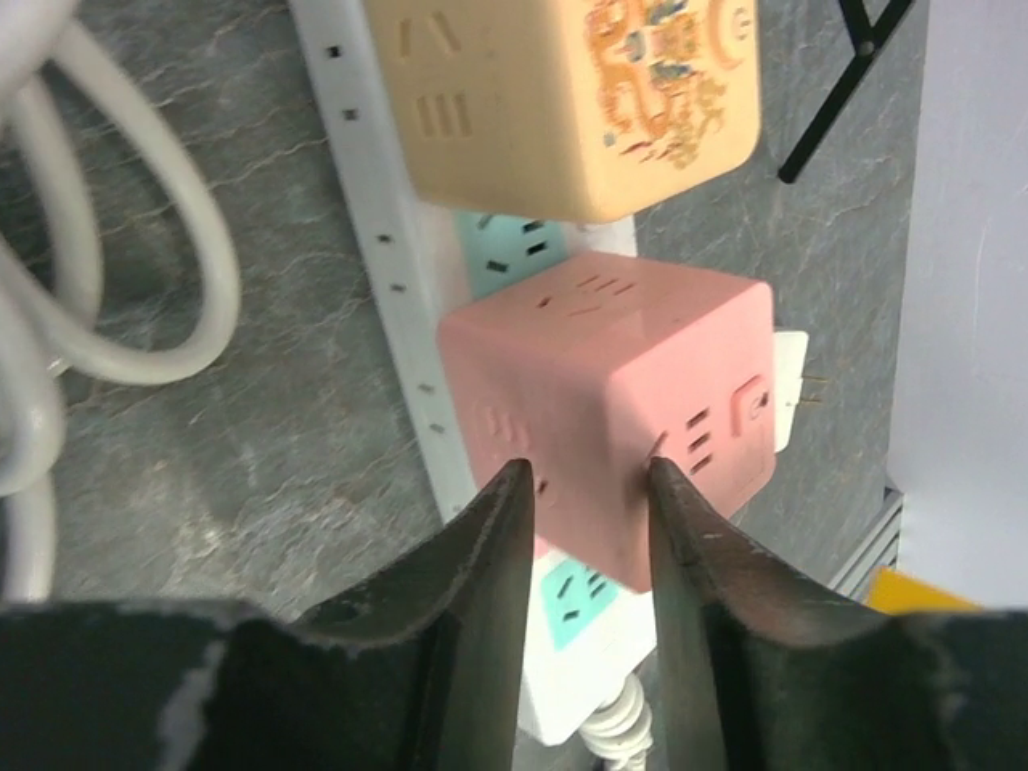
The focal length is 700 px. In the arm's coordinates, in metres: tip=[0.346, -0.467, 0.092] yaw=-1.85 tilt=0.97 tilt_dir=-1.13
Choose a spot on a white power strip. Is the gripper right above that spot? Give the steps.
White power strip: at (579, 670)
Going straight down, the gripper lands at: (583, 472)
Gap right in the image ≈ 0.049 m
Gap up in the image ≈ -0.110 m
Image right, in the arm's axes = (cos(yaw), sin(yaw)) = (cos(-1.85), sin(-1.85)) = (-0.276, -0.961)
Image up, in the arm's axes = (-sin(yaw), cos(yaw)) = (0.961, -0.276)
Move = gap right · image right + gap up · image up = 0.049 · (-0.276, -0.961) + (-0.110) · (0.961, -0.276) = (-0.119, -0.017) m
Goal = tip + move = (0.346, -0.467) + (-0.119, -0.017) = (0.227, -0.484) m
Distance to move = √((-0.119)² + (-0.017)²) = 0.120 m
Lined up (within 0.02 m)? 0.120 ≥ 0.02, so no
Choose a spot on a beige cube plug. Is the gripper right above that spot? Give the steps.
Beige cube plug: at (579, 103)
Going straight down, the gripper lands at: (583, 472)
Gap right in the image ≈ -0.012 m
Gap up in the image ≈ 0.072 m
Image right, in the arm's axes = (cos(yaw), sin(yaw)) = (cos(-1.85), sin(-1.85)) = (-0.276, -0.961)
Image up, in the arm's axes = (-sin(yaw), cos(yaw)) = (0.961, -0.276)
Move = gap right · image right + gap up · image up = -0.012 · (-0.276, -0.961) + 0.072 · (0.961, -0.276) = (0.073, -0.008) m
Goal = tip + move = (0.346, -0.467) + (0.073, -0.008) = (0.419, -0.475) m
Distance to move = √(0.073² + (-0.008)²) = 0.073 m
Lined up (within 0.02 m)? 0.073 ≥ 0.02, so no
